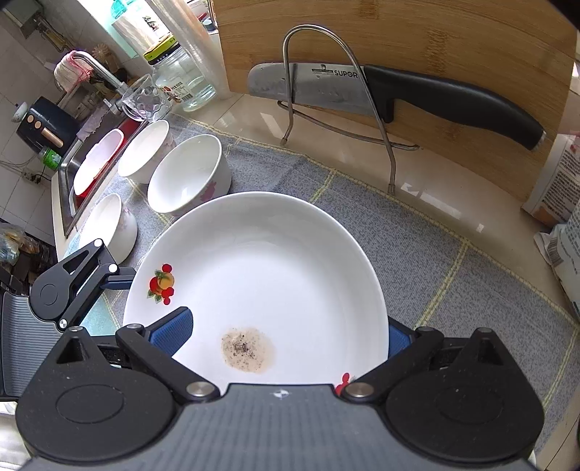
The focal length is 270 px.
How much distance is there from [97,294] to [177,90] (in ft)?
1.302

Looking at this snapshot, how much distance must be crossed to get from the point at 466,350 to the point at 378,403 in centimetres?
3.7

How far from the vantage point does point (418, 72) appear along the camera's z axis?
0.464 ft

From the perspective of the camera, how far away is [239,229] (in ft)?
0.539

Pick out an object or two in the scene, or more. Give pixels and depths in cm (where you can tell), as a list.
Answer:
- plate (261, 275): 16.0 cm
- bamboo cutting board (399, 40): 13.4 cm
- knife (381, 91): 16.2 cm
- sink (73, 167): 81.3 cm
- wire rack (337, 94)

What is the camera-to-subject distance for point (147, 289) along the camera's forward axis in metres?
0.164

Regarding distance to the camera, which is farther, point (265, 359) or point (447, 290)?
point (447, 290)

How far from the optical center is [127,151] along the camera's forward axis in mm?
381

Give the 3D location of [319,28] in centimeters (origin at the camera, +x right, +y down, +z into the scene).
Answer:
(2.7, -15.6, 14.2)

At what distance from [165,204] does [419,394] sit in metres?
0.316

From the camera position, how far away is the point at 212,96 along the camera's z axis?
1.423 ft

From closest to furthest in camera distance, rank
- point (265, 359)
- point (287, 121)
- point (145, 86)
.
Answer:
point (265, 359), point (287, 121), point (145, 86)

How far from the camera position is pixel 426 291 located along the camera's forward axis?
0.190 m

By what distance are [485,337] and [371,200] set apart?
185 mm

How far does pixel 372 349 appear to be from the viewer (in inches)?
4.14

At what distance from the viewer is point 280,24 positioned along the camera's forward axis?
18.9 centimetres

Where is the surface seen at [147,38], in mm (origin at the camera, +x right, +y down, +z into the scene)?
(-267, -418, 366)

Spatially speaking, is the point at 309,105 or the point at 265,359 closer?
the point at 265,359
